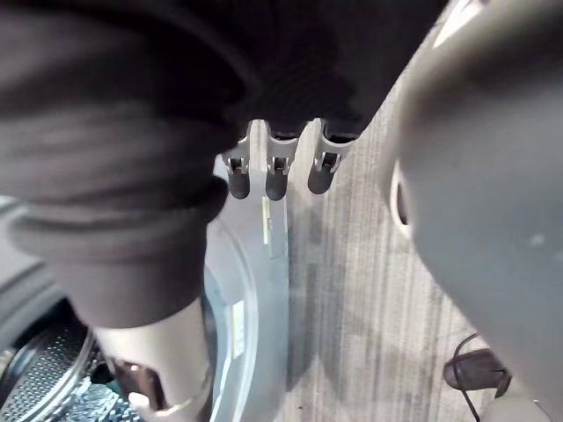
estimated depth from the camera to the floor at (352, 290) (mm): 588
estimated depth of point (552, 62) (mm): 76
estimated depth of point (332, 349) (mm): 616
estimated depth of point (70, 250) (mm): 48
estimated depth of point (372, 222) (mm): 561
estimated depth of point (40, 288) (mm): 206
